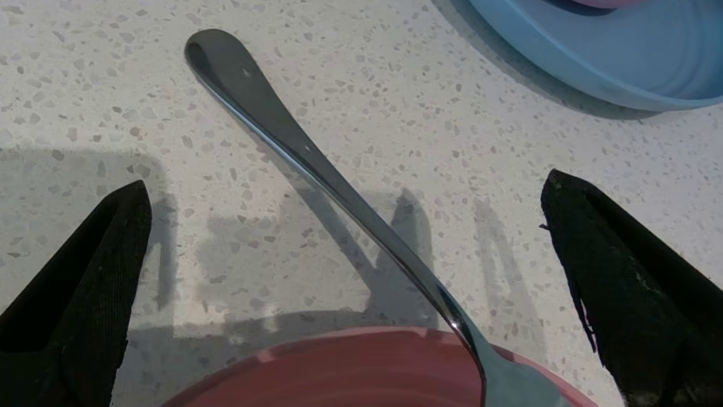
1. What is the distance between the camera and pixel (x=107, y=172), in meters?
Maybe 0.136m.
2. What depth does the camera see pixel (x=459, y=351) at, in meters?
That's 0.131m.
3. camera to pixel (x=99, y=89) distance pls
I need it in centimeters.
Somewhere near 14.4cm.
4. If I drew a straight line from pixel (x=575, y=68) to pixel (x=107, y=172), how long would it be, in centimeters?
They're about 17.0cm apart.
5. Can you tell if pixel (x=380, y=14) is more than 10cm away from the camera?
Yes.
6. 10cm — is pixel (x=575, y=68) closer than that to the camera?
No.
